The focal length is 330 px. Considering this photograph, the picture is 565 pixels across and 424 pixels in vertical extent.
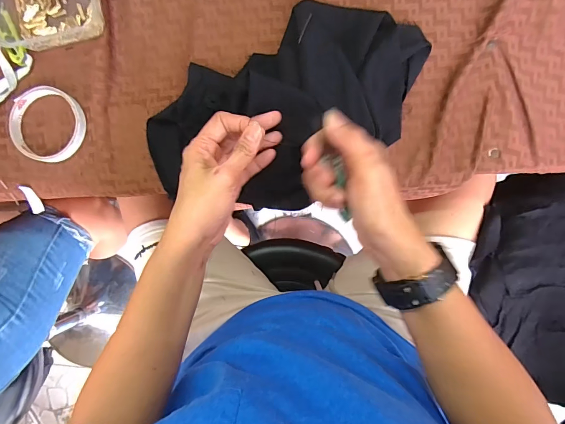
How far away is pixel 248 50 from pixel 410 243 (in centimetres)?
28.8

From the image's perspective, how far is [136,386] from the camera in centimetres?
29.8

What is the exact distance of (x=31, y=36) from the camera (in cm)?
38.4

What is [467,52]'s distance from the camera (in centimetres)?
38.1

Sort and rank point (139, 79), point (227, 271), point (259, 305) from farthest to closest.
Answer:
point (227, 271) > point (259, 305) > point (139, 79)

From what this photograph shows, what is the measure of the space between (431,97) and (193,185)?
0.941 ft

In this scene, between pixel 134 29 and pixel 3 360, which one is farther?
pixel 3 360

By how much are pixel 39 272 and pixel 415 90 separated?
64.4 cm

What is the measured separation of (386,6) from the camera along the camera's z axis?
38.9 centimetres

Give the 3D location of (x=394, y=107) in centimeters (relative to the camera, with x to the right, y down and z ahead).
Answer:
(12.3, -11.5, 37.4)

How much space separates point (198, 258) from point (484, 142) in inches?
13.25

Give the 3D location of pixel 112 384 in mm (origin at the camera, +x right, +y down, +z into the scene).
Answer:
(-152, 155, 294)

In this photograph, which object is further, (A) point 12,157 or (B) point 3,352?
(B) point 3,352

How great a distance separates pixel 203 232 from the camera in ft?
0.931

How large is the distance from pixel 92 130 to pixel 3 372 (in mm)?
464

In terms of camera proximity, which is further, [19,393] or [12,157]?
[19,393]

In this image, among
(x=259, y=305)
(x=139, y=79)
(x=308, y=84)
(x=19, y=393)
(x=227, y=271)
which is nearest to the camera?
(x=308, y=84)

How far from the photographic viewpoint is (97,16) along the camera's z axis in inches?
14.83

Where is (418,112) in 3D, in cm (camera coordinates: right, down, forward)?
(15.6, -11.4, 38.9)

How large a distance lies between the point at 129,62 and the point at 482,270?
549mm

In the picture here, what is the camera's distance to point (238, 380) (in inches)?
11.08

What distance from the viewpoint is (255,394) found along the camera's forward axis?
265mm

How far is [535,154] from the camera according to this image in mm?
384
